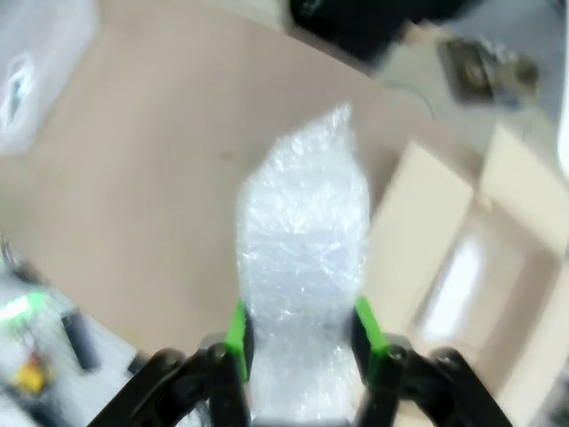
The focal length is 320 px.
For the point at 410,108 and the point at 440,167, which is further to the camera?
the point at 410,108

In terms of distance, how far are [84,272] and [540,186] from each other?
0.787 m

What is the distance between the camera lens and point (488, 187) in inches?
15.64

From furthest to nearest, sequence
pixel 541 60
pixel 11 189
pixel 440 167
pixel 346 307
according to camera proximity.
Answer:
pixel 541 60, pixel 11 189, pixel 440 167, pixel 346 307

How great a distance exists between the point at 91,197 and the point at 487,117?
1800 millimetres

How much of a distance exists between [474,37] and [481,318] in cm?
176.2

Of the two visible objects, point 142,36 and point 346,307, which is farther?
point 142,36

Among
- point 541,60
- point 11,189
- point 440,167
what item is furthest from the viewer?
point 541,60

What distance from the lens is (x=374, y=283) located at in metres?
0.378

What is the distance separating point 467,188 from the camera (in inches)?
15.53

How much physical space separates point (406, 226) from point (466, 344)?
0.314 metres

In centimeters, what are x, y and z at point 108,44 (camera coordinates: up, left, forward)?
(33.4, 33.4, 48.5)

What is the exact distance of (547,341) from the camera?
1.290 ft

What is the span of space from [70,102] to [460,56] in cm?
181.0

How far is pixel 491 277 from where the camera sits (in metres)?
0.502

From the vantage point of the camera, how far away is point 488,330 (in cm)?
50.2

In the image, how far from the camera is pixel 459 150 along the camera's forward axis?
0.502 metres

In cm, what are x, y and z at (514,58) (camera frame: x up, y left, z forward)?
(87.6, -124.2, 126.3)

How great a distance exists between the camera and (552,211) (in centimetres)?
40.1

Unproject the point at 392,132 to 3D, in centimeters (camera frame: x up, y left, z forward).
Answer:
(14.4, -17.9, 50.0)

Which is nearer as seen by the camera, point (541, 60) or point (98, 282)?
point (98, 282)

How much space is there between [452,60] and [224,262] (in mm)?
1661

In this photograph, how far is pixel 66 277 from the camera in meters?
0.488
